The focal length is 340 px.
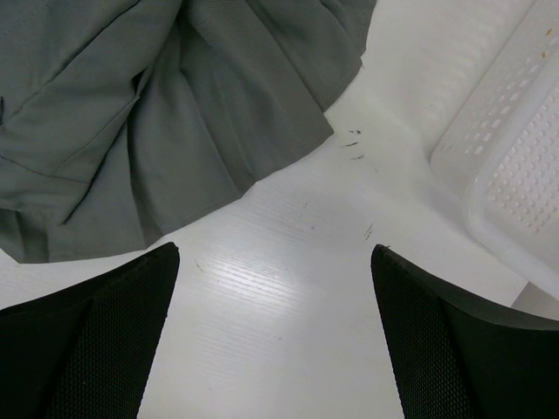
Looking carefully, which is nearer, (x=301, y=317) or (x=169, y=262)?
(x=169, y=262)

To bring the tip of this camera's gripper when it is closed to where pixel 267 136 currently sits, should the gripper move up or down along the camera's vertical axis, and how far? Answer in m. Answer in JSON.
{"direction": "up", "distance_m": 0.074}

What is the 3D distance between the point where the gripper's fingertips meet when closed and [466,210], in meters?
0.144

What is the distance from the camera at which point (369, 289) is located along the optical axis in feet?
1.168

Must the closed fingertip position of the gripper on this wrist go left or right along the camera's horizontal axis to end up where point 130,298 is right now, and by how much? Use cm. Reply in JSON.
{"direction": "left", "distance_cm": 4.2}

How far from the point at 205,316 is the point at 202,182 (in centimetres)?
13.2

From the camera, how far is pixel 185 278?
303 mm

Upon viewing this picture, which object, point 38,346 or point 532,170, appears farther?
point 532,170

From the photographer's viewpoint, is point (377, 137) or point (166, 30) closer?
point (166, 30)

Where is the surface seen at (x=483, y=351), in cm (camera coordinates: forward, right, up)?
(6.3, 3.6, -2.7)

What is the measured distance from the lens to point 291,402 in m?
0.382

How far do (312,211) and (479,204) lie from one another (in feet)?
0.448

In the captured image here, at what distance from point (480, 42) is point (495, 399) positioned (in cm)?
31.9

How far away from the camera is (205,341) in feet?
1.081

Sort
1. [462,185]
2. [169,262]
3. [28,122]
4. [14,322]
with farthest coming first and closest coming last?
1. [462,185]
2. [28,122]
3. [169,262]
4. [14,322]

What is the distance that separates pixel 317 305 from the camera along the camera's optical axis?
34.7 centimetres

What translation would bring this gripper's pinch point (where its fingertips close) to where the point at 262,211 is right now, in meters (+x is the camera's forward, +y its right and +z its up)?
(0.150, -0.016, 0.015)

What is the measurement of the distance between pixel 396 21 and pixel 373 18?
0.020 metres

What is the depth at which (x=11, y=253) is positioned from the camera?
9.91 inches

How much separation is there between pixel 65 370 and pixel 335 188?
0.257 metres

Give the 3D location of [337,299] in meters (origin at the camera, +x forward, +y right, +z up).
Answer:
(0.350, 0.051, -0.095)

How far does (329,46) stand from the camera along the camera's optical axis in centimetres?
26.3

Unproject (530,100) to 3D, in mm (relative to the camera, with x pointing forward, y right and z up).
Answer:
(205, 147, 64)

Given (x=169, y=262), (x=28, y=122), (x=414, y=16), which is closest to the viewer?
(x=169, y=262)

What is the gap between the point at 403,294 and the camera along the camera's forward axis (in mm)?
106

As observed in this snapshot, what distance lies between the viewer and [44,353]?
0.067 m

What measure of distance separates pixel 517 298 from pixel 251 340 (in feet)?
1.067
